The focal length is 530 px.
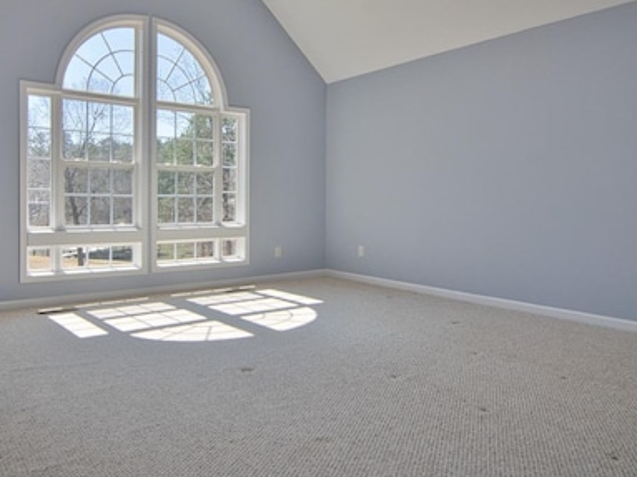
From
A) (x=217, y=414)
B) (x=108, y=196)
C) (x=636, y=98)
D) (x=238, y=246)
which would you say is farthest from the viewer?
(x=238, y=246)

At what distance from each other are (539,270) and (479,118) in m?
1.41

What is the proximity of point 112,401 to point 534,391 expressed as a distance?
2.05m

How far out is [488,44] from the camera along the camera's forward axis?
4.77 m

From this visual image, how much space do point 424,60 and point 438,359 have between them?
10.5 feet

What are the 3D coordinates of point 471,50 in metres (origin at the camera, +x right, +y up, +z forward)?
(1.37, 1.72, 4.89)

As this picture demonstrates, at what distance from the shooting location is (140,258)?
499 cm

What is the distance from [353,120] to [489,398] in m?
3.99

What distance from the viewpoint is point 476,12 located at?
4541mm

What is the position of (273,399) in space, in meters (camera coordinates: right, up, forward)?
(-0.22, -0.76, 2.54)

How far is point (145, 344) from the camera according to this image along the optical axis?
3.37m

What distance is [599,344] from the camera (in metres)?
3.69

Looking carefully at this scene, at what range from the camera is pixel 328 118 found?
6.34 meters

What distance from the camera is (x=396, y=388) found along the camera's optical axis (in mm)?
2766

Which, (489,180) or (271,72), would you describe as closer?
(489,180)

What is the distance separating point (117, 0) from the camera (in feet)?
15.3

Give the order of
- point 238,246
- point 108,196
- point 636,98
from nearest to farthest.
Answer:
point 636,98
point 108,196
point 238,246

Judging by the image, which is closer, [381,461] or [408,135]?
[381,461]

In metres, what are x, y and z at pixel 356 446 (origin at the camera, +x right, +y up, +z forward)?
(0.14, -0.79, 2.10)

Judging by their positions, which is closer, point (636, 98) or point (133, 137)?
point (636, 98)

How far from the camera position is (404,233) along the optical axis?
5.57 meters

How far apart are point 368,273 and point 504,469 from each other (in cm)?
404

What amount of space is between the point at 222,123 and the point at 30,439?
4024mm
